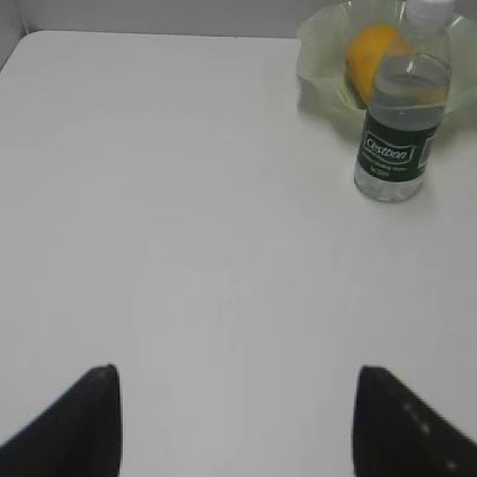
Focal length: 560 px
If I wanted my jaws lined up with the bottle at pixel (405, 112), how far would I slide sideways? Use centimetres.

Right by 13.3 centimetres.

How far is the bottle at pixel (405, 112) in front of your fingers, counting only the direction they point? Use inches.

13.4 inches.

